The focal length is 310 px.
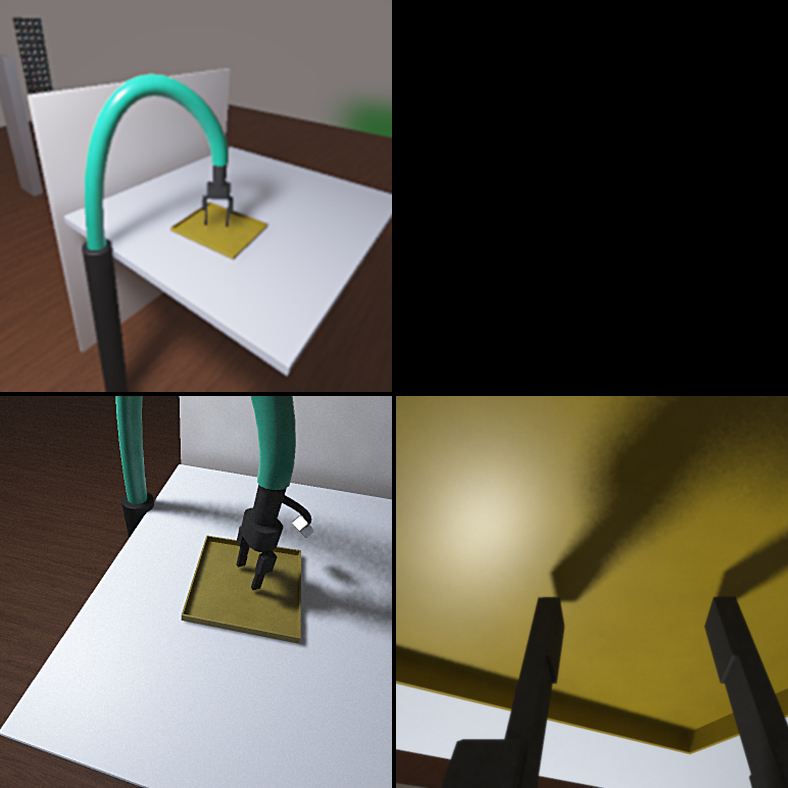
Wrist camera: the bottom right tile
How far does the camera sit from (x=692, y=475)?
0.332 feet

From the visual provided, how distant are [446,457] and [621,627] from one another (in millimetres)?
104

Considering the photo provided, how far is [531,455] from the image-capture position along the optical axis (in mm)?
99

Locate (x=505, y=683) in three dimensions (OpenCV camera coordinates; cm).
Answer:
(-5.6, 6.0, 20.8)

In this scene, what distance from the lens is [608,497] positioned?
108 mm

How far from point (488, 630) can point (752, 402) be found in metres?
0.15

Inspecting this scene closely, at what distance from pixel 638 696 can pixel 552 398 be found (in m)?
0.18

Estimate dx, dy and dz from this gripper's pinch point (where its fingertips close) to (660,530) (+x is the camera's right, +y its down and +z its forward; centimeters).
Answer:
(0.7, -3.2, -2.0)

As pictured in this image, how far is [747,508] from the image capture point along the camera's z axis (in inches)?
4.27

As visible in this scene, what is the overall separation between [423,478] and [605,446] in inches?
2.40

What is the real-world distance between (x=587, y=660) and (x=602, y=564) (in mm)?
75

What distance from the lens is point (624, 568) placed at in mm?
132

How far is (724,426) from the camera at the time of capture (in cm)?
9.0

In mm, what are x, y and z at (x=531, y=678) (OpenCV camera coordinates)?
(-20, 29, 105)

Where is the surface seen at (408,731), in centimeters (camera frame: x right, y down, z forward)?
(-15.9, 12.2, 28.4)

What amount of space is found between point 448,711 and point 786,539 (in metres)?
0.26

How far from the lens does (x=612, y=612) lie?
152 millimetres

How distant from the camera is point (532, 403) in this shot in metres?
0.09

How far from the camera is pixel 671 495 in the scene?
106mm
